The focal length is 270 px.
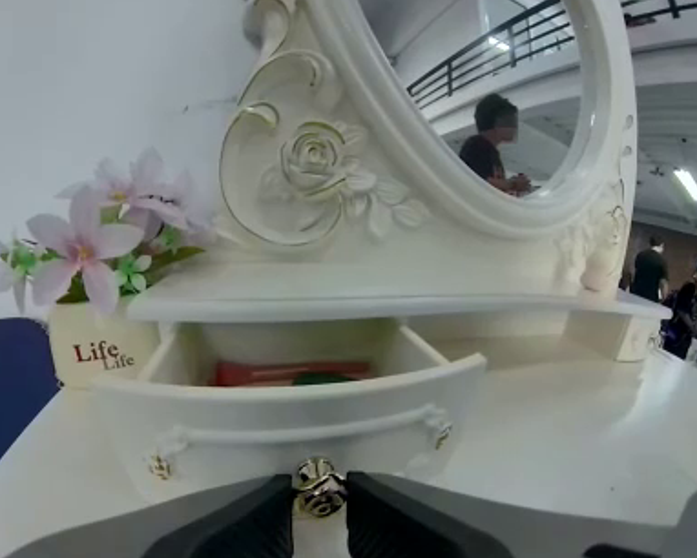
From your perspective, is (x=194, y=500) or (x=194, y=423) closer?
(x=194, y=500)

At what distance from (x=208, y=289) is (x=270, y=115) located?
17.5 cm

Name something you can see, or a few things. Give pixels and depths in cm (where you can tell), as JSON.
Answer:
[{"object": "box", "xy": [104, 351], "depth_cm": 16.7}, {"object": "drawer", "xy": [285, 413], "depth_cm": 9.0}, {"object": "oval mirror", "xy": [466, 44]}, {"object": "small metal knob", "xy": [316, 485], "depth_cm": 8.5}]

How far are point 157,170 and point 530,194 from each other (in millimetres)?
452

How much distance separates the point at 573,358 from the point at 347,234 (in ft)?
1.134

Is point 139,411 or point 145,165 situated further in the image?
point 145,165

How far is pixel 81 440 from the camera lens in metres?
0.118

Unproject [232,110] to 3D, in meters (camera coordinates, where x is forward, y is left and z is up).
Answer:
(0.257, 0.111, 0.177)

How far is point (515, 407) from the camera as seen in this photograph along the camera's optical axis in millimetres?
204

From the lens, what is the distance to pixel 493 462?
0.145m

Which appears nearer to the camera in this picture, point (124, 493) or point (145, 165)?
point (124, 493)

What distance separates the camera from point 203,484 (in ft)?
0.274

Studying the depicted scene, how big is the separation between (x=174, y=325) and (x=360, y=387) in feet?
0.360

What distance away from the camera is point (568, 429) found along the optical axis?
6.98 inches

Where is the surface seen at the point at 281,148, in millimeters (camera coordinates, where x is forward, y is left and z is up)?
(239, 56, 117)

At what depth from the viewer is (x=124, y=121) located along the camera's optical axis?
223 millimetres

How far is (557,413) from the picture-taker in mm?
198

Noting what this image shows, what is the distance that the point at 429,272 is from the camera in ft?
1.043
